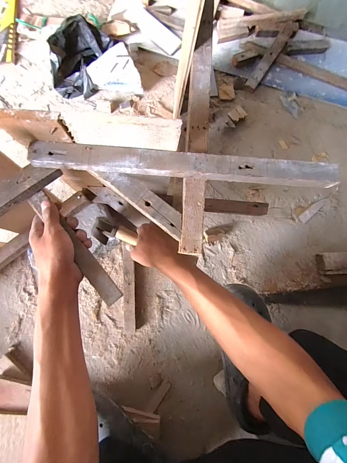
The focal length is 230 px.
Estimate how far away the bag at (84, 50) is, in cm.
63.8
